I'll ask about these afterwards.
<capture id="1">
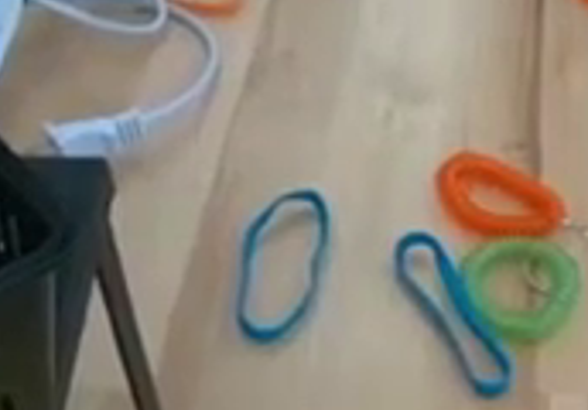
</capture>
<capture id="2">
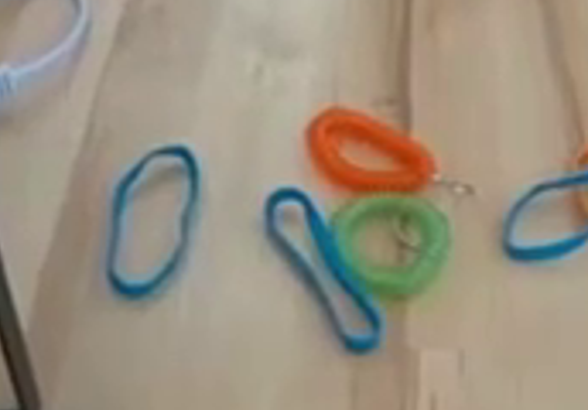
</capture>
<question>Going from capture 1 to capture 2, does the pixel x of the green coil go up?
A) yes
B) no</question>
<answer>B)</answer>
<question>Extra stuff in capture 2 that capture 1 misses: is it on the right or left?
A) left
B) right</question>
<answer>B)</answer>
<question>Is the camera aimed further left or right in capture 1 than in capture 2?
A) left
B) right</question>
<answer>A)</answer>
